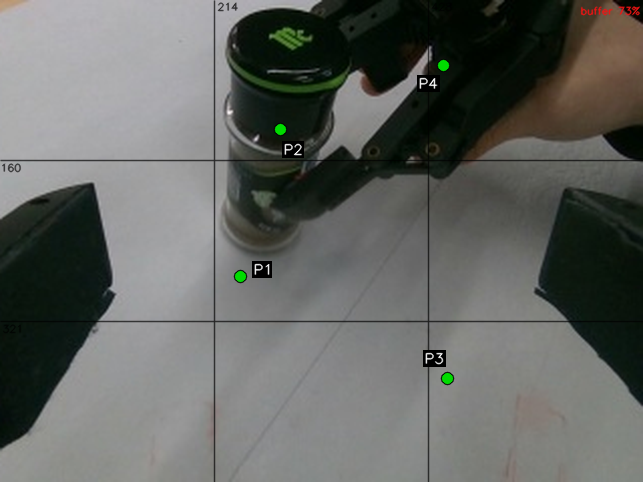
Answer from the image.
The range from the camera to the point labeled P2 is 5.8 inches.
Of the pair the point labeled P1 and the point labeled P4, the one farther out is the point labeled P1.
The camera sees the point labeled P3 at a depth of 8.0 inches.
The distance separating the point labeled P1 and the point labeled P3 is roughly 4.3 inches.
